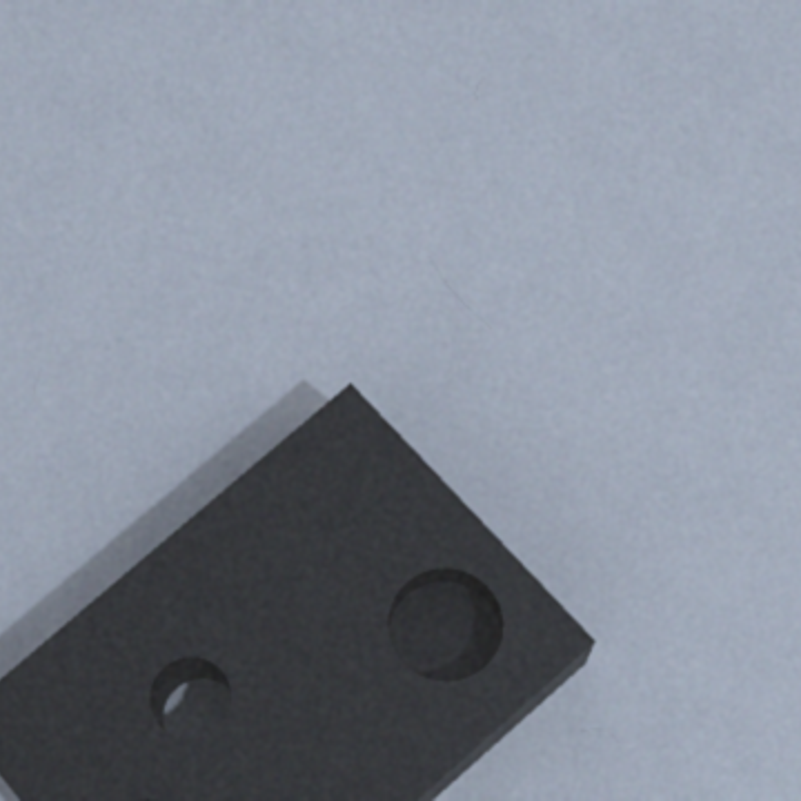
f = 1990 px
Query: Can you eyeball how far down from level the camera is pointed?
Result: roughly 71 deg
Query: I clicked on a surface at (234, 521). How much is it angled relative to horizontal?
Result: roughly 0 deg
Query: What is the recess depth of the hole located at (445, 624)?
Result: roughly 0.5 inches
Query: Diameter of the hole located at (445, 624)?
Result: roughly 0.9 inches
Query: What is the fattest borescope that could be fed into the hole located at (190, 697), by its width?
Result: roughly 0.7 inches
